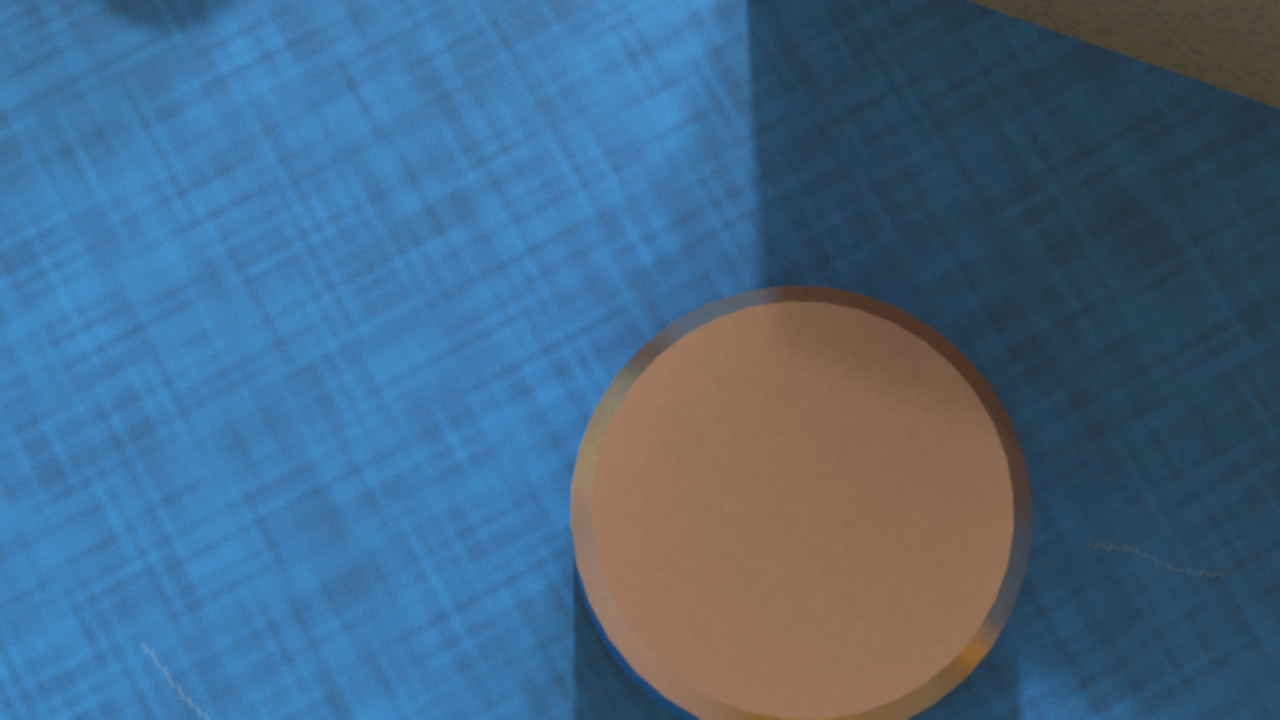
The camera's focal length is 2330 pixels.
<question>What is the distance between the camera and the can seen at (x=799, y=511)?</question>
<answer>Depth: 42.4 centimetres.</answer>
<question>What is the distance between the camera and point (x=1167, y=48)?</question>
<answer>Depth: 47.0 centimetres.</answer>
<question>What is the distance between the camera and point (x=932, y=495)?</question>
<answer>Depth: 42.5 centimetres.</answer>
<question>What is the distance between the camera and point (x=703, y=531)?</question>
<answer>Depth: 42.3 centimetres.</answer>
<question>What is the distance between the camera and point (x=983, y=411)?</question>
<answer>Depth: 42.9 centimetres.</answer>
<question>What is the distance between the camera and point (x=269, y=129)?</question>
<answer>Depth: 47.5 centimetres.</answer>
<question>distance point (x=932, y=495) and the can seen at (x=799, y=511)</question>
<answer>About 2.5 centimetres, straight-line.</answer>
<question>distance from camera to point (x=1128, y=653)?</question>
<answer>The depth is 45.5 centimetres.</answer>
